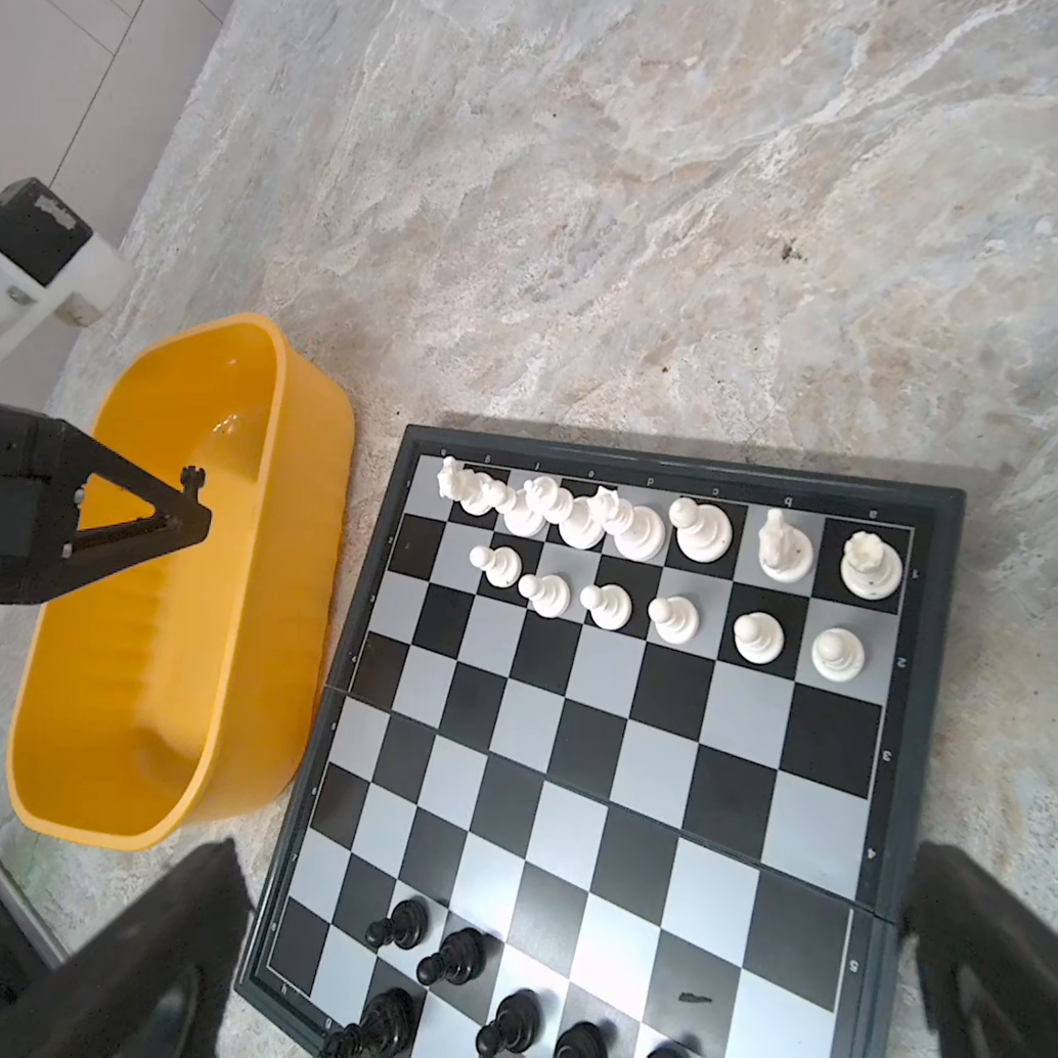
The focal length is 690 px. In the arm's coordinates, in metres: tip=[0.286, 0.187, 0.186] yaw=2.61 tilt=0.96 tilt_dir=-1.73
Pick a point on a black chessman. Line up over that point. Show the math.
Black chessman: pixel (452, 966)
Spot straight below the gripper: (788, 836)
Gap right in the picture ≈ -0.125 m
Gap up in the picture ≈ -0.041 m
Picture right, in the arm's axes = (cos(yaw), sin(yaw)) = (cos(2.61), sin(2.61)) = (-0.862, 0.507)
Picture up, in the arm's axes = (-sin(yaw), cos(yaw)) = (-0.507, -0.862)
Move = gap right × picture right + gap up × picture up = -0.125 × (-0.862, 0.507) + (-0.041) × (-0.507, -0.862) = (0.129, -0.028) m
Target = tip + move = (0.286, 0.187) + (0.129, -0.028) = (0.415, 0.159) m
Distance to move = √(0.129² + (-0.028)²) = 0.132 m
Lined up to begin with (within 0.02 m)? 0.132 ≥ 0.02, so no
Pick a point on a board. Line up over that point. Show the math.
Board: pixel (622, 799)
Spot straight below the gripper: (788, 836)
Gap right in the picture ≈ -0.056 m
Gap up in the picture ≈ 0.011 m
Picture right, in the arm's axes = (cos(yaw), sin(yaw)) = (cos(2.61), sin(2.61)) = (-0.862, 0.507)
Picture up, in the arm's axes = (-sin(yaw), cos(yaw)) = (-0.507, -0.862)
Move = gap right × picture right + gap up × picture up = -0.056 × (-0.862, 0.507) + 0.011 × (-0.507, -0.862) = (0.043, -0.038) m
Target = tip + move = (0.286, 0.187) + (0.043, -0.038) = (0.329, 0.149) m
Distance to move = √(0.043² + (-0.038)²) = 0.057 m
Lined up to begin with (within 0.02 m)? 0.057 ≥ 0.02, so no
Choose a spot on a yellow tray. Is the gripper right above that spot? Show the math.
Yellow tray: pixel (172, 667)
Spot straight below the gripper: (788, 836)
Gap right in the picture ≈ -0.355 m
Gap up in the picture ≈ 0.083 m
Picture right, in the arm's axes = (cos(yaw), sin(yaw)) = (cos(2.61), sin(2.61)) = (-0.862, 0.507)
Picture up, in the arm's axes = (-sin(yaw), cos(yaw)) = (-0.507, -0.862)
Move = gap right × picture right + gap up × picture up = -0.355 × (-0.862, 0.507) + 0.083 × (-0.507, -0.862) = (0.264, -0.252) m
Target = tip + move = (0.286, 0.187) + (0.264, -0.252) = (0.550, -0.065) m
Distance to move = √(0.264² + (-0.252)²) = 0.365 m
Lined up (within 0.02 m)? 0.365 ≥ 0.02, so no
